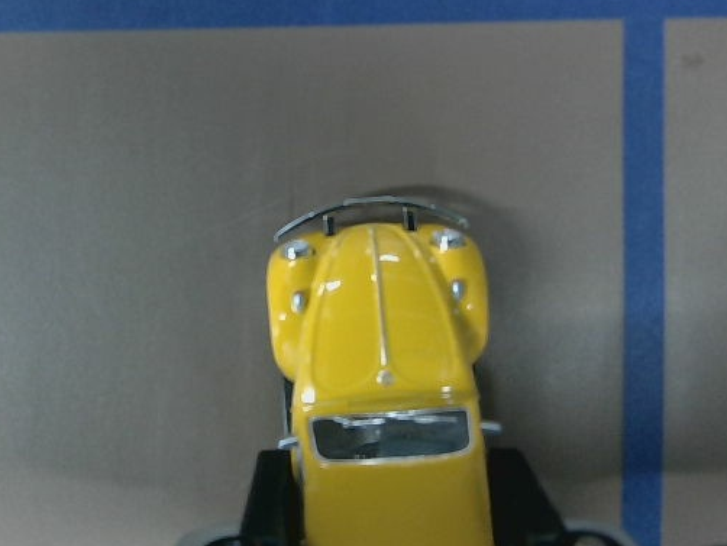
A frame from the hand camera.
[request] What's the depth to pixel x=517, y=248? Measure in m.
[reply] 0.167
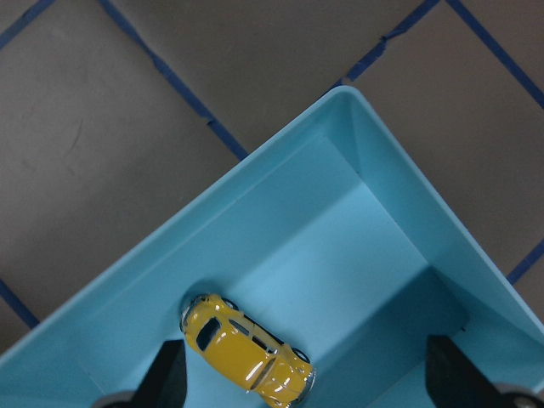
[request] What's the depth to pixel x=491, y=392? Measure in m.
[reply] 0.110
